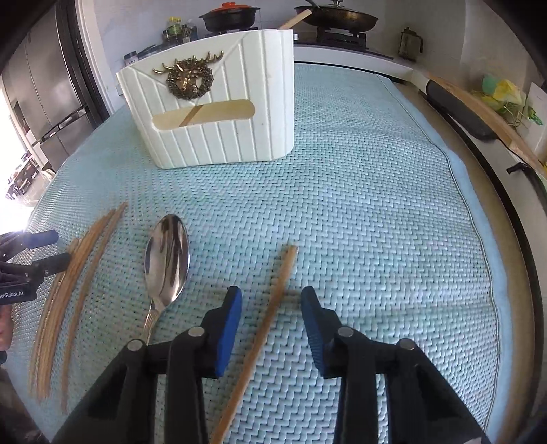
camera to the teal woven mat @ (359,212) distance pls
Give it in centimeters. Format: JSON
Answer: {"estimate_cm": 15.7}
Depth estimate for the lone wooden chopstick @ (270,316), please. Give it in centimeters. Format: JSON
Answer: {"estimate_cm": 11.9}
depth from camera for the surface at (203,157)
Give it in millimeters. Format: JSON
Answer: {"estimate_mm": 189}
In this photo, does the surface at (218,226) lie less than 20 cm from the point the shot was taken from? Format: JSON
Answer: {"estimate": true}
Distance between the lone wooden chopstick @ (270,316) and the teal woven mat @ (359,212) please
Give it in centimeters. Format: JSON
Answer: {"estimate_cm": 10.5}
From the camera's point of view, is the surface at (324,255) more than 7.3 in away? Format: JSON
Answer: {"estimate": false}
